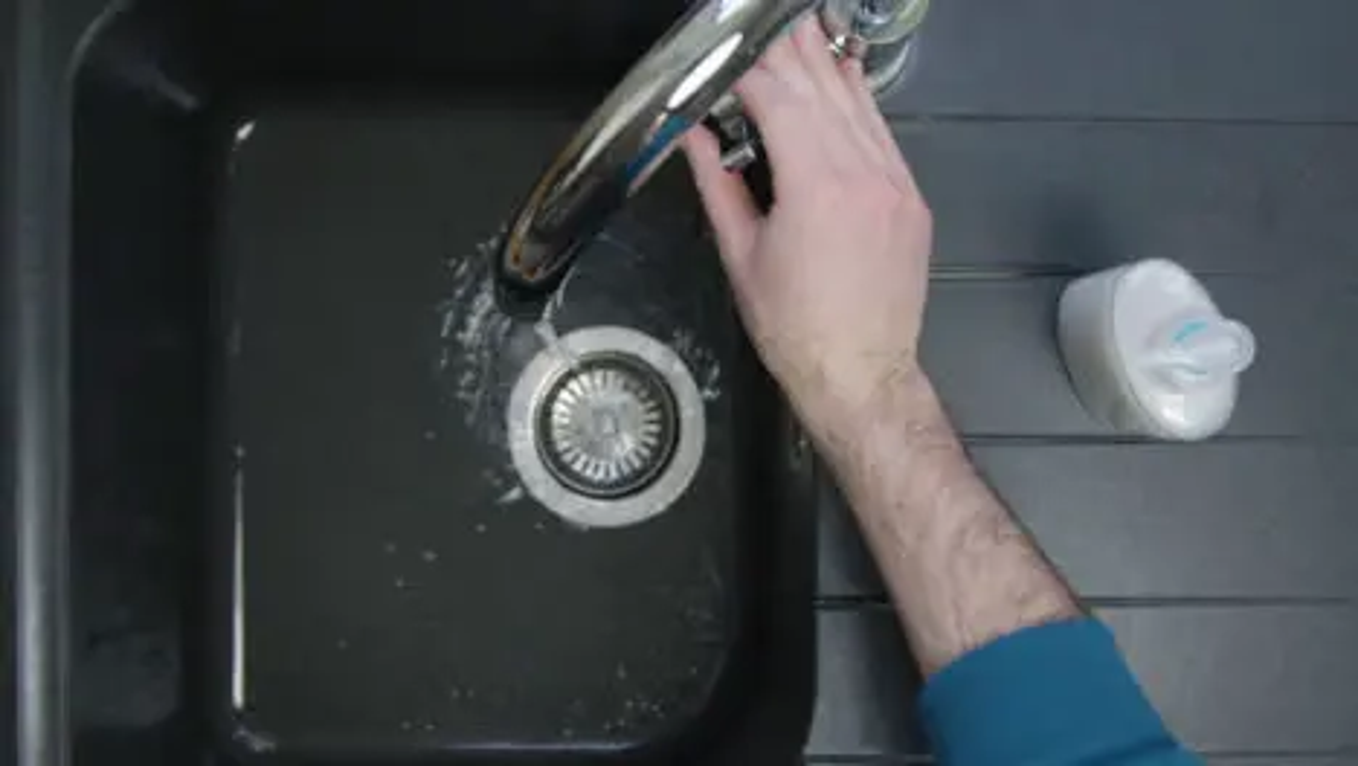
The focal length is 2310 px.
> The white plastic container at 1153,352 and the drain strainer at 607,427: distance? Reply in plain English.
approx 36.0cm
> Depth estimate for the white plastic container, please. Reply in plain English.
Roughly 105.9cm.
> Judging by the image, how wide do you think the white plastic container is? Reply in plain English.
That'd be about 7.7cm.
> Tell me how wide the drain strainer at 607,427 is. Reply in plain English.
I'd say 11.2cm.
> Can you tell how far the drain strainer at 607,427 is from the camera? Reply in plain English.
About 130.7cm.
